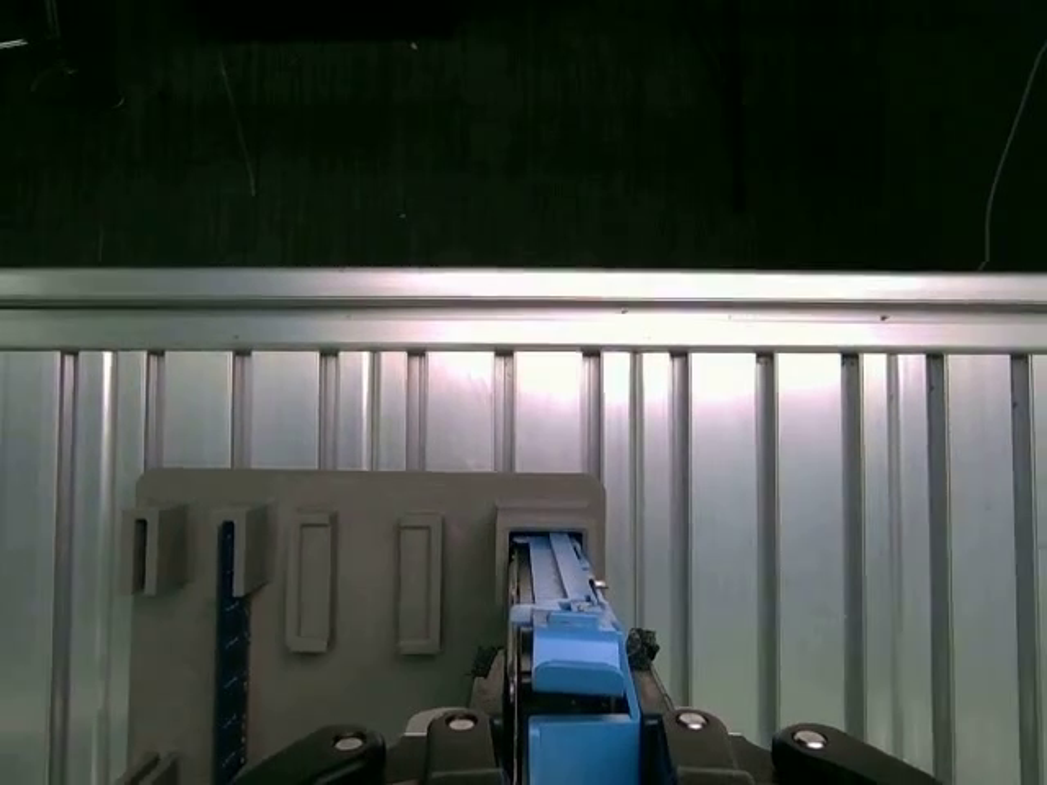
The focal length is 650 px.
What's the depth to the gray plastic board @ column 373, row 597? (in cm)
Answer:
27.7 cm
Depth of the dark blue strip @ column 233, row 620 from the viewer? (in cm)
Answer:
26.6 cm
